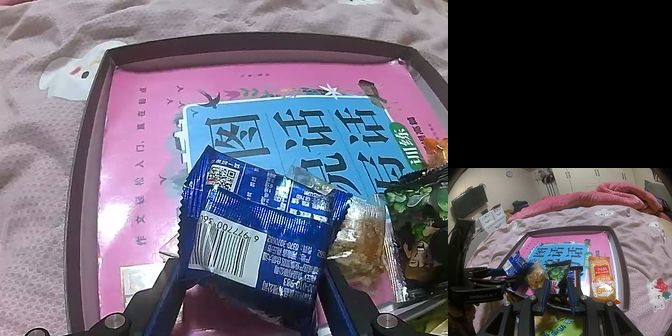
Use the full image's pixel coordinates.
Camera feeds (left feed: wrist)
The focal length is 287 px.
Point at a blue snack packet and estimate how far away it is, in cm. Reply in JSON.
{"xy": [261, 241], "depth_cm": 10.2}
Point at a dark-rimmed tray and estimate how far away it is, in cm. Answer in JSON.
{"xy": [84, 198], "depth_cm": 13.7}
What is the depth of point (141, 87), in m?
0.202
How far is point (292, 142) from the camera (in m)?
0.191
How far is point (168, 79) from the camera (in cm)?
21.1
